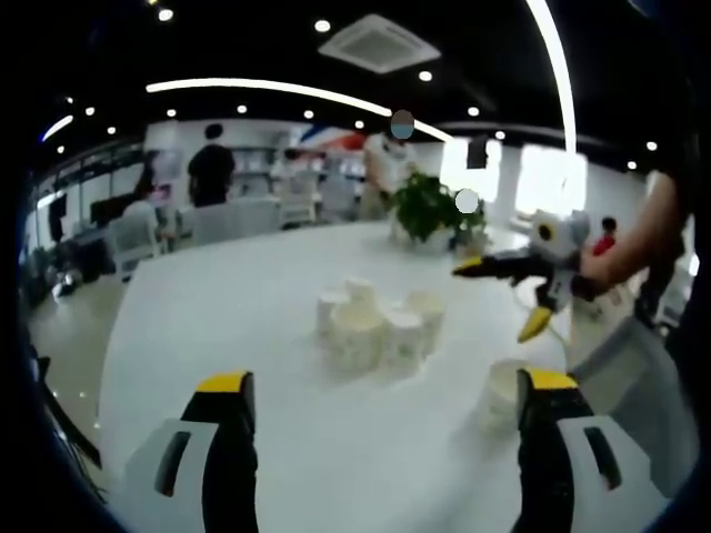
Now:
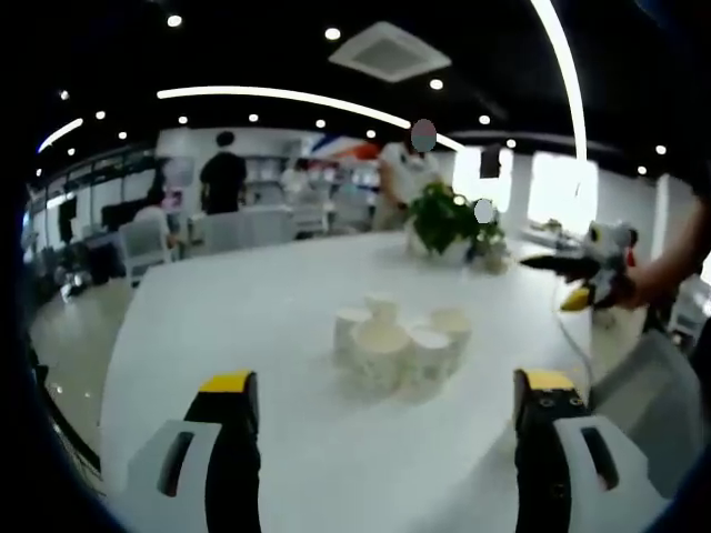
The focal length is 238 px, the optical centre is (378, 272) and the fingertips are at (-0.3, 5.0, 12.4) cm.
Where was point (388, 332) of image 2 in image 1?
[366, 314]
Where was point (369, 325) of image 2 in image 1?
[347, 307]
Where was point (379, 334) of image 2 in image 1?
[357, 315]
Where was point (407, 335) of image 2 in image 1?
[383, 316]
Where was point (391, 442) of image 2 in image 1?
[369, 416]
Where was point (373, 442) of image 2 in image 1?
[352, 416]
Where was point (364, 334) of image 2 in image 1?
[343, 315]
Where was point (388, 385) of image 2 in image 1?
[366, 363]
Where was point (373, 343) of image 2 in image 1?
[350, 323]
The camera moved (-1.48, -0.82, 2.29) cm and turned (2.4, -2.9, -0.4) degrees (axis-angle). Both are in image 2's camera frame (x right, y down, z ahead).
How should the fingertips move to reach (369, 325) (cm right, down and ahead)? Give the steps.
In image 1: (347, 307)
Lens distortion: small
Without the rotation = (347, 307) rotated by (-2.4, 2.9, 0.4) degrees = (359, 317)
Parallax in x = 359 - 369 = -10 px
Pixels from centre = 359 - 378 = -19 px
Depth = (focal length * move right - pixels from centre * move ahead) / parallax = (238 * (-1.48) - (-19) * 2.29) / (-10) = (-352.24 - (-43.51)) / (-10) = -308.73 / (-10) = 30.9 cm
Right of the camera = (x - centre x) * depth / focal length = (369 - 378) * 30.9 / 238 = -1.2 cm
Down from the camera = (y - centre y) * depth / focal length = (325 - 272) * 30.9 / 238 = 6.9 cm
From the fingertips = (right, down, depth) - fingertips = (-1.2, 6.9, 30.9) - (-0.3, 5.0, 12.4) = (-0.9, 1.9, 18.5) cm
Would closing now pinch that exact spot? no
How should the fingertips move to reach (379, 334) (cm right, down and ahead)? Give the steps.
In image 1: (357, 315)
Lens distortion: too large to triangulate
Estimated depth: about 29.7 cm
Right of the camera: about 0.1 cm
Down from the camera: about 7.9 cm
From the fingertips = (right, down, depth) - fingertips = (0.1, 7.9, 29.7) - (-0.3, 5.0, 12.4) = (0.4, 2.9, 17.3) cm
Would closing now pinch that exact spot? no
